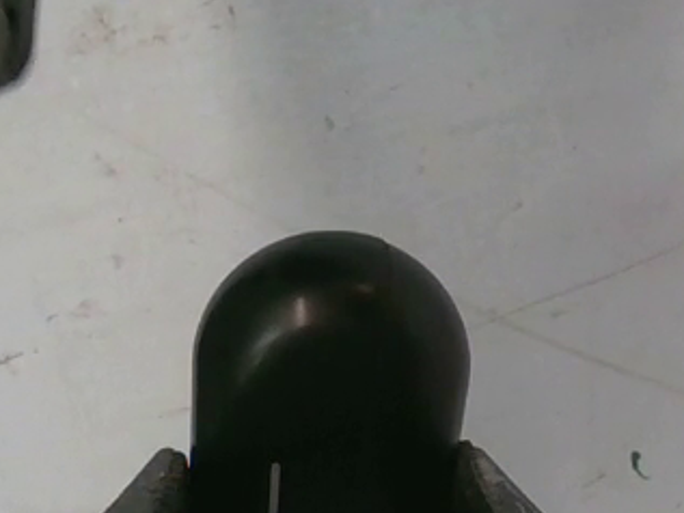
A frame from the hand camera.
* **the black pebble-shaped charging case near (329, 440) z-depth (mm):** 126
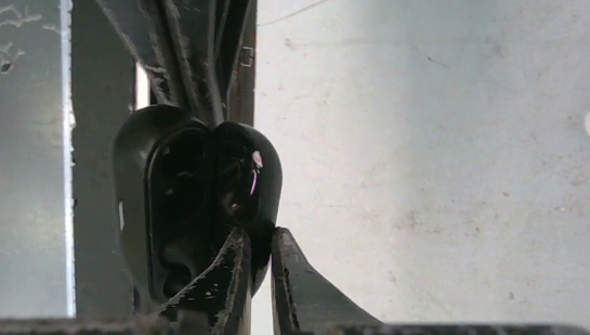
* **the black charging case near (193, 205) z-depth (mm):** 126
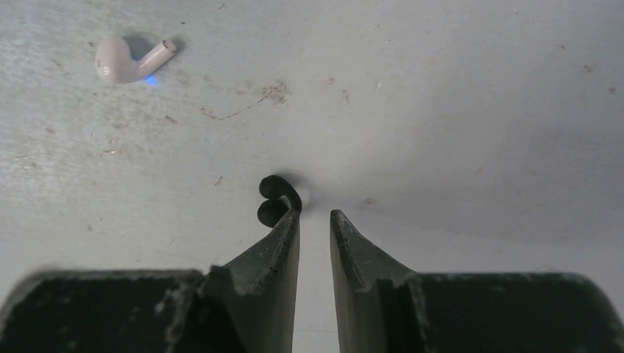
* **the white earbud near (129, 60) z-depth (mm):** 126
